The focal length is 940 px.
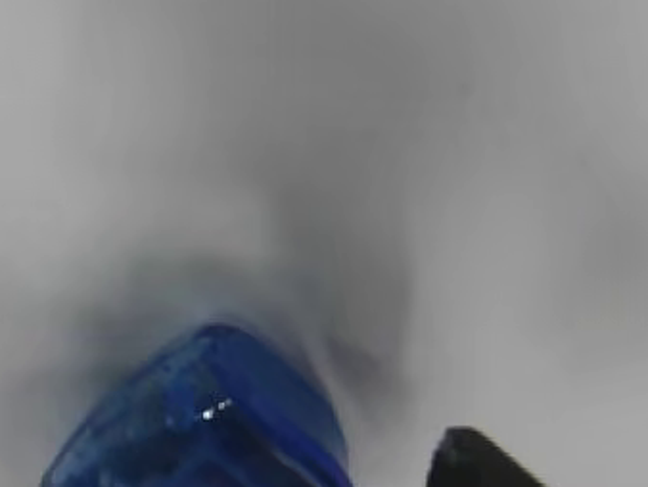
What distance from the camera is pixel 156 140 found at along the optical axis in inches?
4.57

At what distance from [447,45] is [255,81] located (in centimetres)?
2.3

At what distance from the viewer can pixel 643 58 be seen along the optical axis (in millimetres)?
119

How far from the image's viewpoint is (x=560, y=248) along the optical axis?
0.424ft

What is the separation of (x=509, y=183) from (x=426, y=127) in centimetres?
1.3

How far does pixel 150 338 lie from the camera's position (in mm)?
128

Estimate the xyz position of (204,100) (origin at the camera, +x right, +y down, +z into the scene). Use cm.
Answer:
(-1.5, -1.8, 11.5)

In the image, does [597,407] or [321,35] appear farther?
[597,407]

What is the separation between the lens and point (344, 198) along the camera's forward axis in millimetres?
122

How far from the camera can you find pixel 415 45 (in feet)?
0.377

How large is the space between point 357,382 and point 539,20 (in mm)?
54

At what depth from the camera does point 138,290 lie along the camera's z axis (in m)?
0.125

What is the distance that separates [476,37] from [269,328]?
0.046 metres

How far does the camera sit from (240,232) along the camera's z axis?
0.403 feet

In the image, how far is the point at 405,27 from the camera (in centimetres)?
11.4

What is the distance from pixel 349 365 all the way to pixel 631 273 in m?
0.039

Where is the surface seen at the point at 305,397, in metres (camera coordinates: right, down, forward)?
(-0.002, 0.021, 0.126)

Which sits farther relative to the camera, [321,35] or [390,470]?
[390,470]

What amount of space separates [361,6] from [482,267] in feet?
0.128

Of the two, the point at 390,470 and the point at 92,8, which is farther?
the point at 390,470

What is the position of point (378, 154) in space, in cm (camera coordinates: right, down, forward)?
(0.7, -1.1, 12.0)
